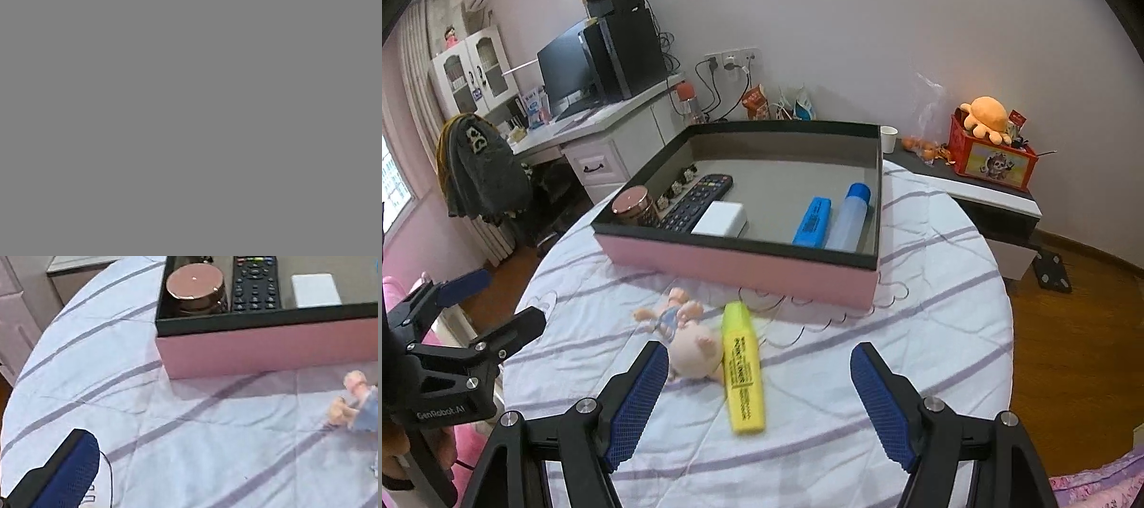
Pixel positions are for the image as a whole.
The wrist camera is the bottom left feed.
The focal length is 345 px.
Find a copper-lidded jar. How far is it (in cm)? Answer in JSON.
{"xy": [194, 284], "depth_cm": 25.6}
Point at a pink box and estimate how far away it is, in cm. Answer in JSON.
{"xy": [324, 345], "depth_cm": 24.7}
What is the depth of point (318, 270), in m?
0.347
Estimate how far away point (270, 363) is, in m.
0.256
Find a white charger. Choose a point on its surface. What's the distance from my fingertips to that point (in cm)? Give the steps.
Where the fingertips would meet: pixel (237, 422), depth ~ 13.1 cm
White charger: pixel (316, 290), depth ~ 28.8 cm
Ahead = object depth - fingertip depth = 28.8 - 13.1 = 15.7 cm
Right of the fingertips ~ 6.7 cm
Down from the fingertips ~ -7.0 cm
Total distance = sqrt(ahead**2 + right**2 + down**2) = sqrt(15.7**2 + 6.7**2 + (-7.0)**2) = 18.4 cm
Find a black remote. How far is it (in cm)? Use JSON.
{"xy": [255, 278], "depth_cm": 31.6}
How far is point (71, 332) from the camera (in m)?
0.307
